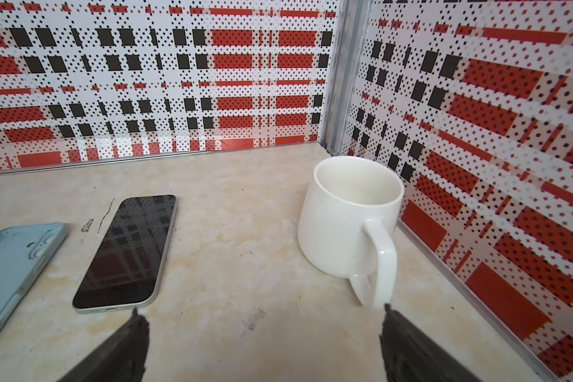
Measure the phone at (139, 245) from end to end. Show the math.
True size ~ 14.4 cm
Opposite edges: (108, 311), (164, 195)
Size in pixels = sqrt((164 - 108)**2 + (311 - 195)**2) = 129 px
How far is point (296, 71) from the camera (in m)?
0.453
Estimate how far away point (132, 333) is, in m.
0.084
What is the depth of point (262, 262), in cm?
25.5
